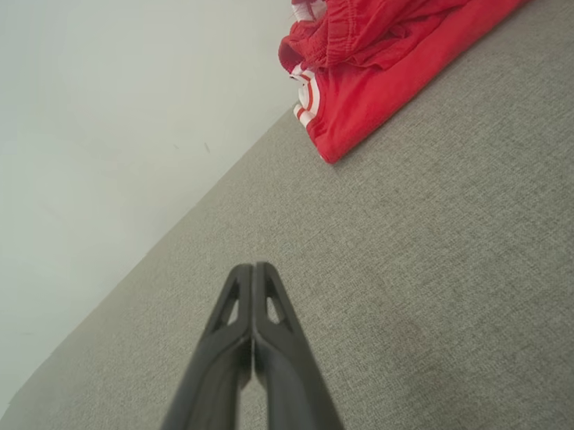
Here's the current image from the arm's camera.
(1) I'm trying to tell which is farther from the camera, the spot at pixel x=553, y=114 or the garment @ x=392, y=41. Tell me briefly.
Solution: The garment @ x=392, y=41 is deeper.
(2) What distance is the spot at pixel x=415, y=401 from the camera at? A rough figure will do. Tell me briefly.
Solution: Looks like 0.13 m.
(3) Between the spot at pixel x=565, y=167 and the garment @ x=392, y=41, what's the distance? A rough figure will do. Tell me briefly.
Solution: They're about 0.13 m apart.
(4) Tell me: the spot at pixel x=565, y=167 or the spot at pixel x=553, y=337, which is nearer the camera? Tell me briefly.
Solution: I'd say the spot at pixel x=553, y=337.
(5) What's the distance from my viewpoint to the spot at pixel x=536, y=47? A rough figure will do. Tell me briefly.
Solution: Depth: 0.19 m.
